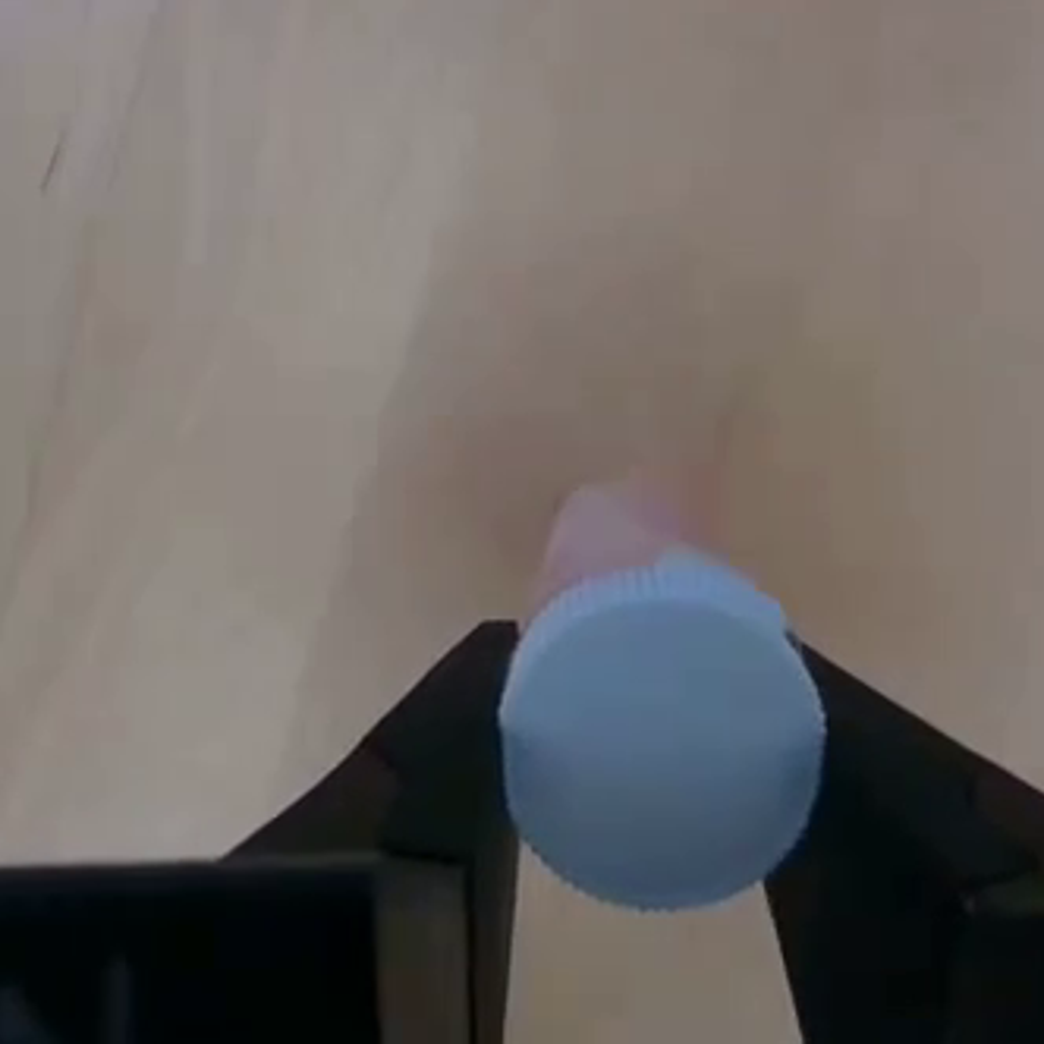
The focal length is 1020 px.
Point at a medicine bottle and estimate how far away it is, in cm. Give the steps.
Location: (658, 721)
Edge pixels: (609, 902), (717, 557)
Size in pixels = √((717 - 609)² + (902 - 557)²) = 362 px
True size ≈ 2.9 cm
Distance = focal length · true size / size in pixels = 1020 · 2.9 / 362 = 8.2 cm
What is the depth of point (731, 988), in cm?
16.6
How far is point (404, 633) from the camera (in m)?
0.156
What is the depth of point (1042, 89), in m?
0.142
